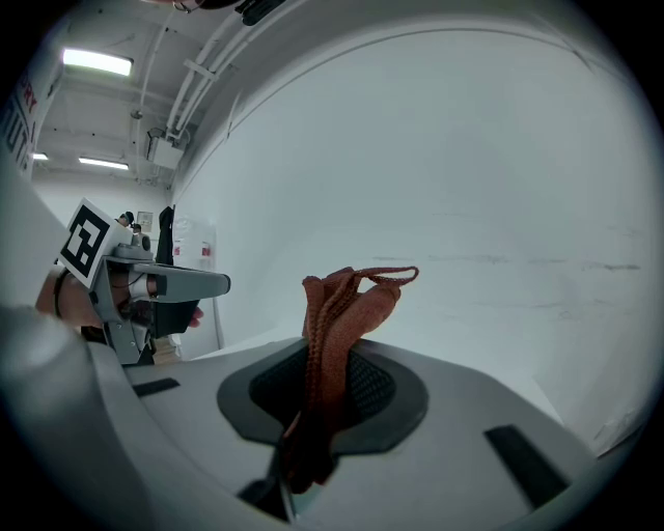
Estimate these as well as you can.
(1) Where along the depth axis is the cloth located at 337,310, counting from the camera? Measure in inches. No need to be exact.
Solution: 4 inches
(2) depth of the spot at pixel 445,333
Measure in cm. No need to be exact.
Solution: 32 centimetres
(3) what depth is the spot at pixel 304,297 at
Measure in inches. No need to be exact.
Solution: 21 inches
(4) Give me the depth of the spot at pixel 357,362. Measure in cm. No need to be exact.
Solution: 8 centimetres
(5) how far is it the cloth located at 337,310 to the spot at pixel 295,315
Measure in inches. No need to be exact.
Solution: 21 inches
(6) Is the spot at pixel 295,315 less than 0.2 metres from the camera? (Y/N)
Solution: N
